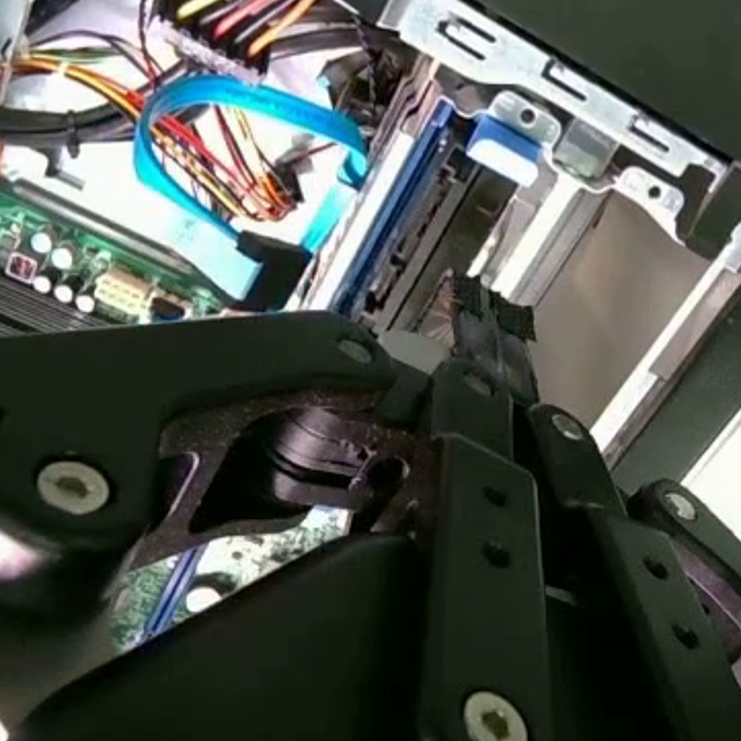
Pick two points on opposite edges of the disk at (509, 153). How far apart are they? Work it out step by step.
True size ≈ 1.7 cm
Edge pixels: (473, 134), (536, 167)
Size in pixels = √((536 − 473)² + (167 − 134)²) = 71 px
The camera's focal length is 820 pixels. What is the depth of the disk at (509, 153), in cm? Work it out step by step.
Distance = focal length × true size / size in pixels = 820 × 1.7 / 71 = 19.6 cm
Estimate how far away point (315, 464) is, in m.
0.11
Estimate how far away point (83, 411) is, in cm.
7.7
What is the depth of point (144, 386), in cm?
8.5
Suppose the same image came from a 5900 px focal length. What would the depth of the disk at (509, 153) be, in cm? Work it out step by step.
Distance = focal length × true size / size in pixels = 5900 × 1.7 / 71 = 141.3 cm
